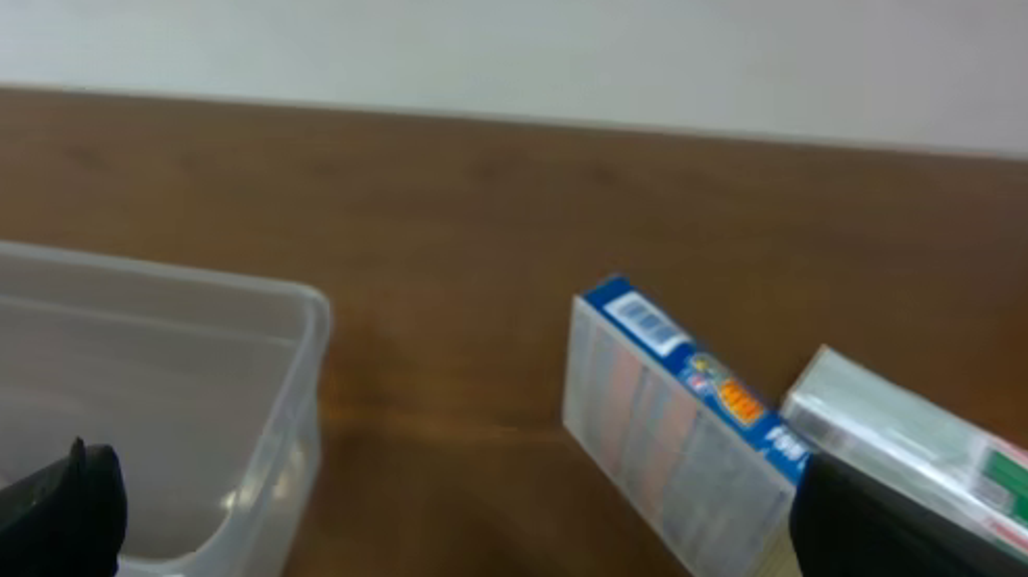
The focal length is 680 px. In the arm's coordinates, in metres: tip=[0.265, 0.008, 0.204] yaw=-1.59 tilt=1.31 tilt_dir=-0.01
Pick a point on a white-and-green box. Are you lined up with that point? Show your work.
White-and-green box: at (933, 448)
Spot straight below the gripper: below the picture
Error right in the picture ≈ 0.223 m
Error up in the picture ≈ 0.139 m
Picture right, in the arm's axes = (cos(yaw), sin(yaw)) = (cos(-1.59), sin(-1.59)) = (-0.019, -1.000)
Picture up, in the arm's axes = (-sin(yaw), cos(yaw)) = (1.000, -0.019)
Move = error right × picture right + error up × picture up = 0.223 × (-0.019, -1.000) + 0.139 × (1.000, -0.019) = (0.135, -0.226) m
Goal = tip + move = (0.265, 0.008) + (0.135, -0.226) = (0.400, -0.218) m
Distance to move = √(0.135² + (-0.226)²) = 0.263 m
Lined up (within 0.02 m)? 0.263 ≥ 0.02, so no
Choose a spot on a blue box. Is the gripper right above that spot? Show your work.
Blue box: at (672, 448)
Spot straight below the gripper: below the picture
Error right in the picture ≈ 0.086 m
Error up in the picture ≈ 0.112 m
Picture right, in the arm's axes = (cos(yaw), sin(yaw)) = (cos(-1.59), sin(-1.59)) = (-0.019, -1.000)
Picture up, in the arm's axes = (-sin(yaw), cos(yaw)) = (1.000, -0.019)
Move = error right × picture right + error up × picture up = 0.086 × (-0.019, -1.000) + 0.112 × (1.000, -0.019) = (0.110, -0.088) m
Goal = tip + move = (0.265, 0.008) + (0.110, -0.088) = (0.375, -0.080) m
Distance to move = √(0.110² + (-0.088)²) = 0.141 m
Lined up (within 0.02 m)? 0.141 ≥ 0.02, so no
